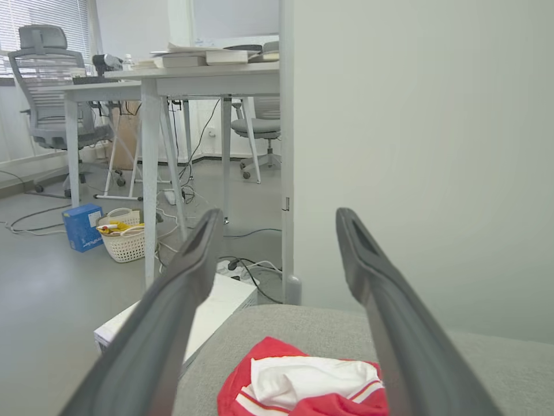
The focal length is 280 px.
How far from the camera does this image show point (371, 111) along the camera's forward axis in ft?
1.703

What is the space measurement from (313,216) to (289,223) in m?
0.063

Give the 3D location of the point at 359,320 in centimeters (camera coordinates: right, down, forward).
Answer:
(12.4, 17.0, 43.1)

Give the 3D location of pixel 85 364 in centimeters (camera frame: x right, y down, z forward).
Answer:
(-54.2, 44.4, 77.5)

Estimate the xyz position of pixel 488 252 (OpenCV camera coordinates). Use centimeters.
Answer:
(40.3, 8.4, 53.9)

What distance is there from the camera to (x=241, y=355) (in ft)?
1.222

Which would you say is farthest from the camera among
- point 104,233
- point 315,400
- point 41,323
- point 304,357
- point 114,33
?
point 114,33

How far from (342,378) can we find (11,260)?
171.9 cm

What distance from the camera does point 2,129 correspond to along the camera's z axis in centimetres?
212.9

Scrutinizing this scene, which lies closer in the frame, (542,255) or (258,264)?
(542,255)

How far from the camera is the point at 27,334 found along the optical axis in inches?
34.47

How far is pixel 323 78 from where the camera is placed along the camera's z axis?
52.5 cm

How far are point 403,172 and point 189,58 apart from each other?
1.865 ft

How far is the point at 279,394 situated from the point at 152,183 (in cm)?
83.4

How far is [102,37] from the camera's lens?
8.527 ft

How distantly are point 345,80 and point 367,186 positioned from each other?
20.9 cm

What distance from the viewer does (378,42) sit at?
0.473m

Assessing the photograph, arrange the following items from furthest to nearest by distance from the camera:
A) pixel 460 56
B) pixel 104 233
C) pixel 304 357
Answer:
pixel 104 233 → pixel 460 56 → pixel 304 357

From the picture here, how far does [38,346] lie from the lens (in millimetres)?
834

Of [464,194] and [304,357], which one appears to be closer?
[304,357]

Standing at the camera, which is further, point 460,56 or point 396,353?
point 460,56

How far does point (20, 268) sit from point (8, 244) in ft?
1.225

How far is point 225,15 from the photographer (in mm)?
2455
